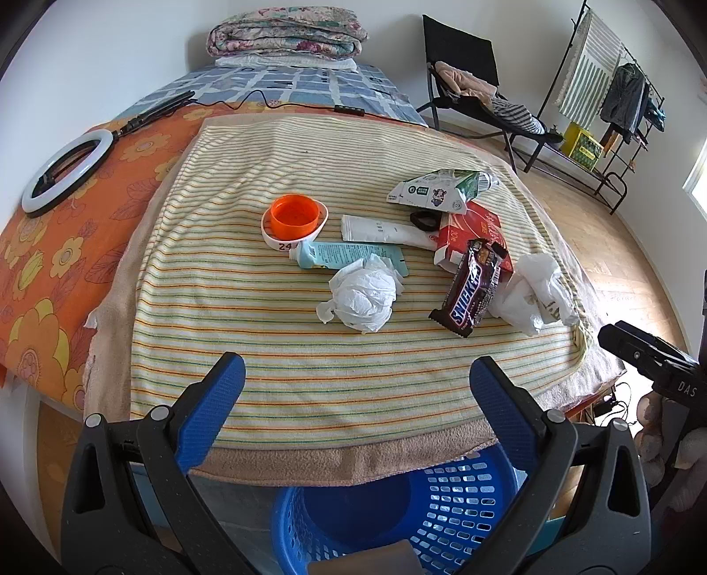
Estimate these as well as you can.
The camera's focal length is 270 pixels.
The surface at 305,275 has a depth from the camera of 229 millimeters.
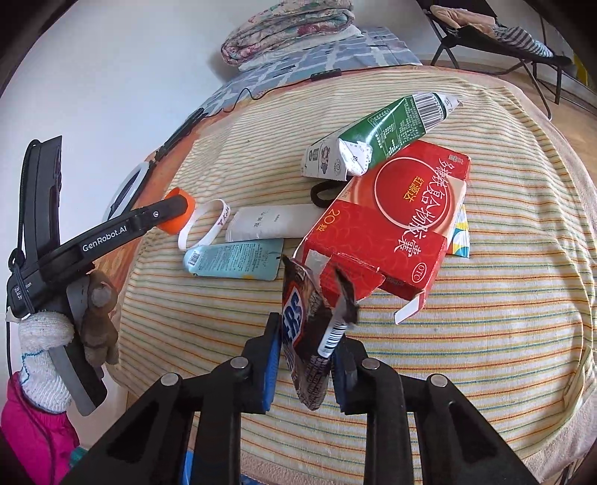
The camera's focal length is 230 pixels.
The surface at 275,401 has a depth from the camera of 132 millimeters.
